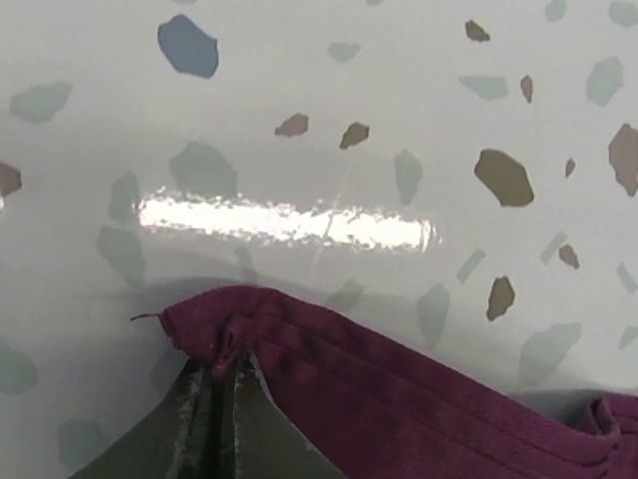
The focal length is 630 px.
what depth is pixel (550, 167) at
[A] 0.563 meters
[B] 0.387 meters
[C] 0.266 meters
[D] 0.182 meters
[D]

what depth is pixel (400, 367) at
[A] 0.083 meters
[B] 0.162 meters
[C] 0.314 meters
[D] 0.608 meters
[B]

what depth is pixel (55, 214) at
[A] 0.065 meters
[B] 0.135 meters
[B]

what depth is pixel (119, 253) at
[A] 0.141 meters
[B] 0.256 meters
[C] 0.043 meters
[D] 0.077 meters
[A]

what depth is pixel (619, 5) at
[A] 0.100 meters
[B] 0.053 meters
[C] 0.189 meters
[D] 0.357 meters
[C]

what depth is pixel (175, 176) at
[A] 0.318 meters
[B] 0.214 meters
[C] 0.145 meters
[C]

